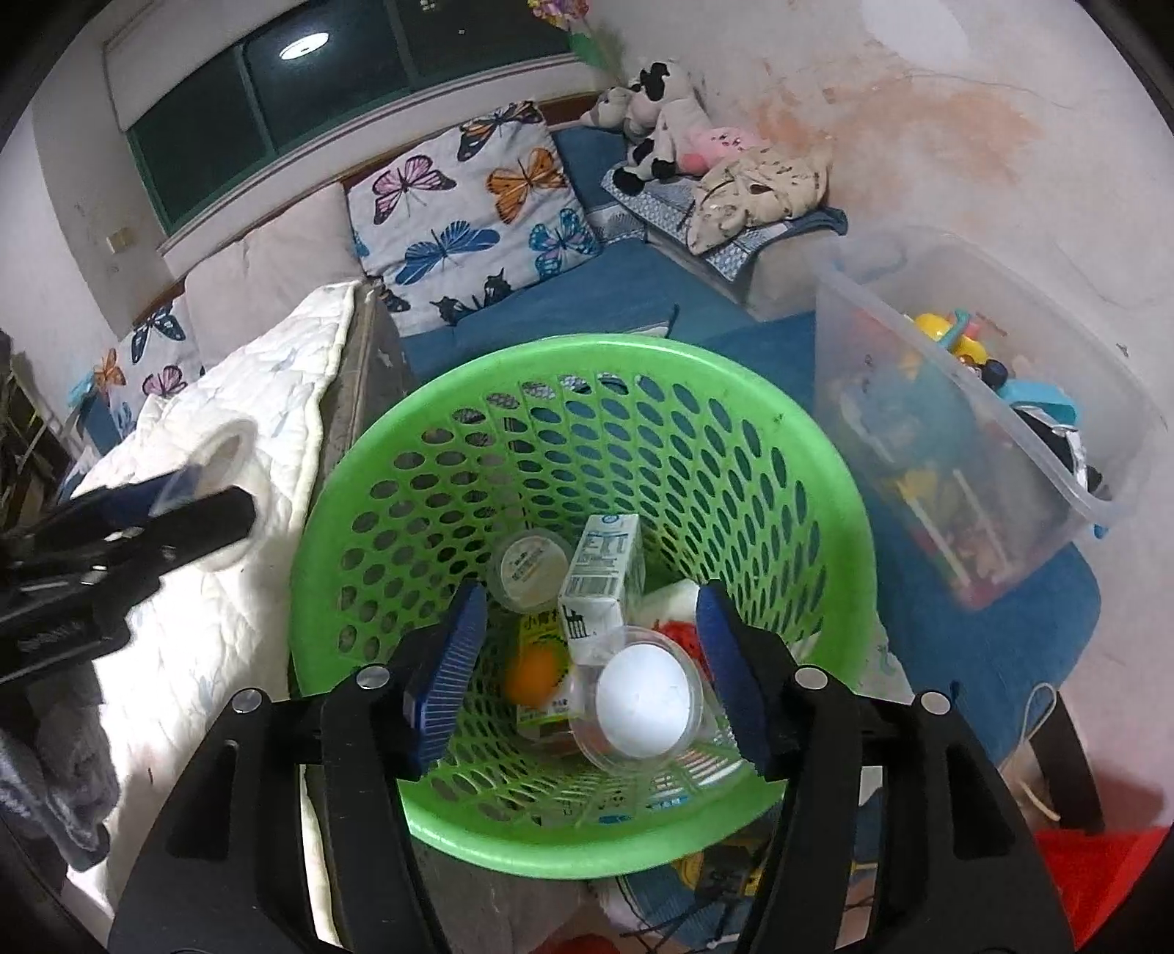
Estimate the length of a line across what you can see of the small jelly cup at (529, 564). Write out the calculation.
True size: about 6.8 cm
Opposite edges: (513, 612), (541, 529)
Size in pixels = sqrt((541 - 513)^2 + (612 - 529)^2) = 88 px
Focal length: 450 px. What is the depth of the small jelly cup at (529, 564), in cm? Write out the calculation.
Distance = focal length * true size / size in pixels = 450 * 6.8 / 88 = 34.8 cm
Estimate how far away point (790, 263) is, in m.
0.681
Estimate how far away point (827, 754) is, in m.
0.053
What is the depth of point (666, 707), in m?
0.240
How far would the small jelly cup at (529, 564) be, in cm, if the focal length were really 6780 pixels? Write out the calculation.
Distance = focal length * true size / size in pixels = 6780 * 6.8 / 88 = 523.9 cm
